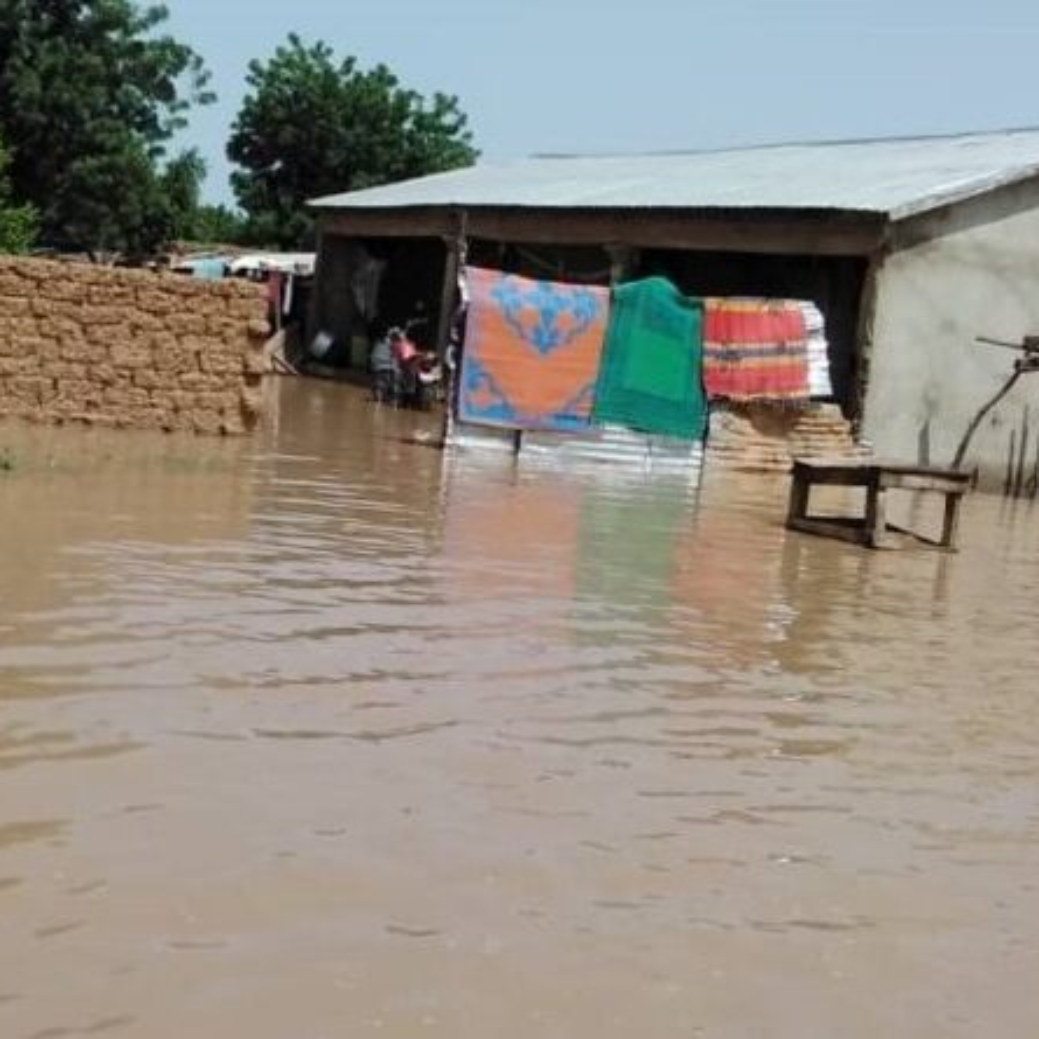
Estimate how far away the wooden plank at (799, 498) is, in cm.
1310.2
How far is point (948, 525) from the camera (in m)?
12.398
